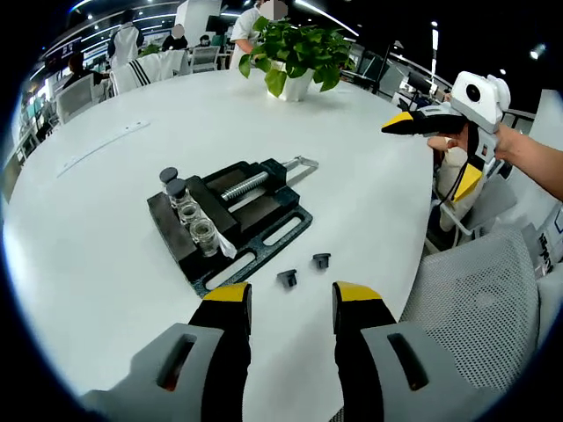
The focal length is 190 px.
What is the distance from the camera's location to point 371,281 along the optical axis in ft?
0.593

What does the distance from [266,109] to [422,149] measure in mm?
612

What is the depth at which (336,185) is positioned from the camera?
28.2 centimetres

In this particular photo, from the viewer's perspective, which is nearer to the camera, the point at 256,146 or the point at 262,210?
the point at 262,210

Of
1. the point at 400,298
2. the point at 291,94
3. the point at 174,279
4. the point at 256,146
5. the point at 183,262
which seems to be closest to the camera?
the point at 183,262

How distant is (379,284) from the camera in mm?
180

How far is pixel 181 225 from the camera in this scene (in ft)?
0.441

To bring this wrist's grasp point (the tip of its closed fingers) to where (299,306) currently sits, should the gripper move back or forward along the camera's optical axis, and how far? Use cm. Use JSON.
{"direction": "forward", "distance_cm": 3.7}

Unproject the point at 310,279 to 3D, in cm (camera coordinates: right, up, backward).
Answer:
(2.3, -7.4, -17.3)

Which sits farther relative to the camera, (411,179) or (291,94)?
(291,94)

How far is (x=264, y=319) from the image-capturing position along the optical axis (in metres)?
0.138

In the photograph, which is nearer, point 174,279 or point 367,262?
point 174,279

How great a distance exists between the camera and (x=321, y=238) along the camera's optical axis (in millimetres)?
210

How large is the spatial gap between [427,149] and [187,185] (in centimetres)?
87.2

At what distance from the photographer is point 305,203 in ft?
0.795

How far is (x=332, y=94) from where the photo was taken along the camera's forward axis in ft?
2.593

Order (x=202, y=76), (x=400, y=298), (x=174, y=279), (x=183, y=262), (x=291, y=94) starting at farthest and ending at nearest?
(x=202, y=76) → (x=291, y=94) → (x=400, y=298) → (x=174, y=279) → (x=183, y=262)

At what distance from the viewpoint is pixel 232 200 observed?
0.600 feet

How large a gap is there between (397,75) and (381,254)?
5234 mm

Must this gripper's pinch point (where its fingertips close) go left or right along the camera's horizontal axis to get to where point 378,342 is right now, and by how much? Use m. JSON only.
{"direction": "right", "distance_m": 0.031}

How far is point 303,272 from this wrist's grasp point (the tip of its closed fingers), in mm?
63

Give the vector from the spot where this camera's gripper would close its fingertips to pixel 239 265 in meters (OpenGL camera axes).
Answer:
(-0.050, 0.000, -0.051)

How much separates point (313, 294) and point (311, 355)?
0.199 feet

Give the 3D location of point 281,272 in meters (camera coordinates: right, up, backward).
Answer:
(-0.007, -0.066, -0.173)

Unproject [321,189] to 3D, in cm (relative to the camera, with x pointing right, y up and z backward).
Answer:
(4.9, 2.3, -26.8)

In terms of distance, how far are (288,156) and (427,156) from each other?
0.572 meters

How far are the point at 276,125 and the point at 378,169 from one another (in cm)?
24.3
